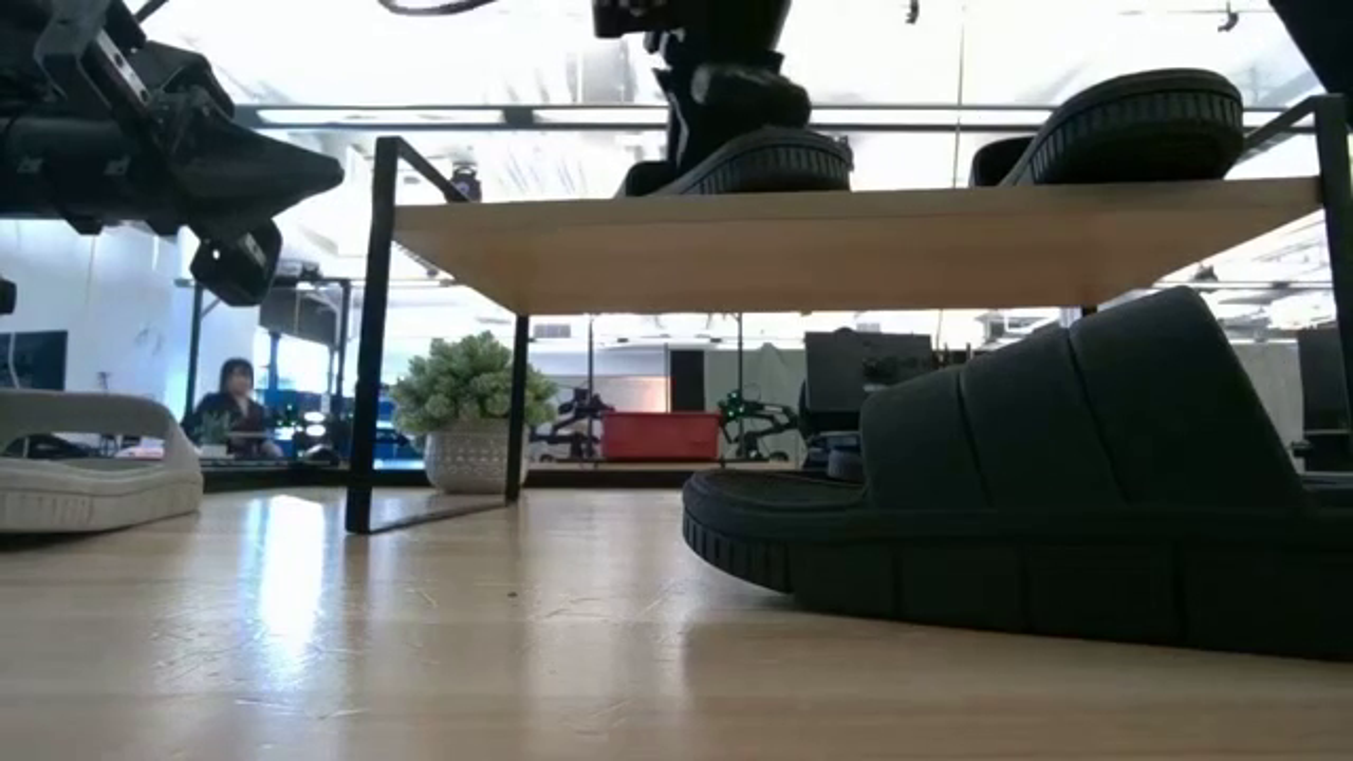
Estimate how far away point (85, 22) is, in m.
0.310
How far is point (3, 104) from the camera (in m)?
0.388
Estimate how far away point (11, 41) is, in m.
0.373
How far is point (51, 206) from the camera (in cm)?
37.4
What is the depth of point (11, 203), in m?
0.371
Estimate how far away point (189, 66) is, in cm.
40.7
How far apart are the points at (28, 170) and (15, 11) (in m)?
0.099
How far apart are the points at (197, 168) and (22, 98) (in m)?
0.120
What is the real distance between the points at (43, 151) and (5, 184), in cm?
2.9
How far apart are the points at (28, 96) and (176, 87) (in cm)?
7.4
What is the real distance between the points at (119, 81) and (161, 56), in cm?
8.2
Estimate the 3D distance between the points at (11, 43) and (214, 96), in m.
0.092
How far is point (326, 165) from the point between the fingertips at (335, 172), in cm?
0.6
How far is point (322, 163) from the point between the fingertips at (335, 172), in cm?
0.8
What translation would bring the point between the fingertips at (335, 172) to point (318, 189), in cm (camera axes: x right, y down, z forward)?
-0.9, 1.0, -0.1
